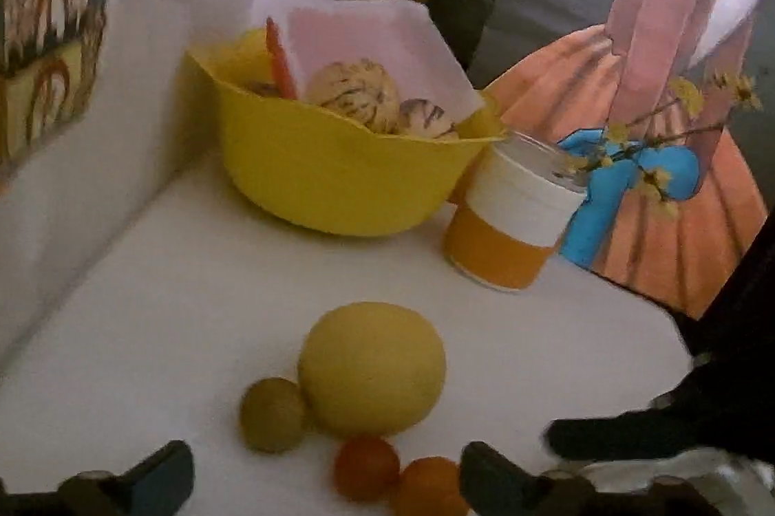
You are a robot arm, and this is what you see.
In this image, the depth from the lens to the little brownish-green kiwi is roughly 17.7 cm.
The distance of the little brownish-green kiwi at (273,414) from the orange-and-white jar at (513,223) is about 22.5 cm.
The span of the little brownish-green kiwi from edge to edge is 2.6 cm.
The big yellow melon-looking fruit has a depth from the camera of 18.1 cm.
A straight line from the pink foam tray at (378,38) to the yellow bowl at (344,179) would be 10.9 cm long.
